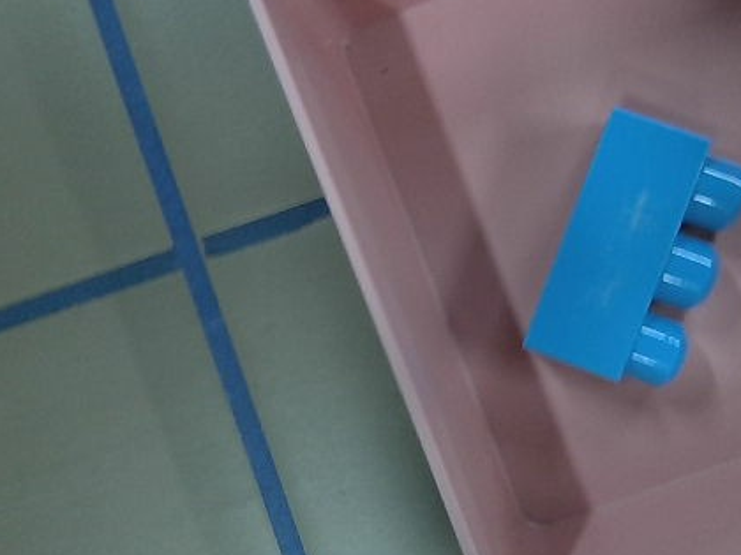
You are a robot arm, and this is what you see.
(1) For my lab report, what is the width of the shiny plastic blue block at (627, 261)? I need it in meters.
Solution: 0.057 m.
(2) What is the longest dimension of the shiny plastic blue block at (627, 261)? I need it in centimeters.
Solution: 9.4 cm.
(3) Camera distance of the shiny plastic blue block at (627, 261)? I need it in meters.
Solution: 0.299 m.
